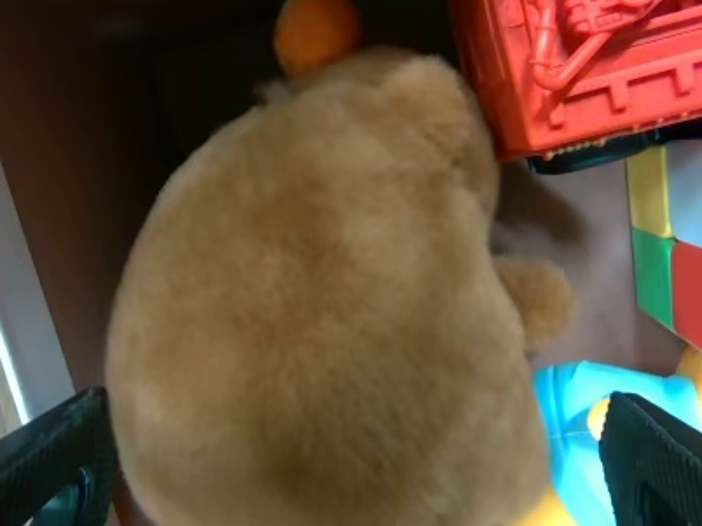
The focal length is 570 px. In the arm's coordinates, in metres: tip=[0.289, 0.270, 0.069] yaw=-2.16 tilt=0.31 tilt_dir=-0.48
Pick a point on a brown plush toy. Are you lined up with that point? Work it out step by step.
Brown plush toy: pixel (327, 324)
Spot straight below the gripper: (362, 417)
Error right in the image ≈ -0.005 m
Error up in the image ≈ 0.017 m
Image right, in the arm's axes = (cos(yaw), sin(yaw)) = (cos(-2.16), sin(-2.16)) = (-0.556, -0.831)
Image up, in the arm's axes = (-sin(yaw), cos(yaw)) = (0.831, -0.556)
Move = error right × image right + error up × image up = -0.005 × (-0.556, -0.831) + 0.017 × (0.831, -0.556) = (0.017, -0.005) m
New position = tip + move = (0.289, 0.270) + (0.017, -0.005) = (0.306, 0.265) m
Distance to move = √(0.017² + (-0.005)²) = 0.018 m
Lined up (within 0.02 m)? 0.018 < 0.02, so yes
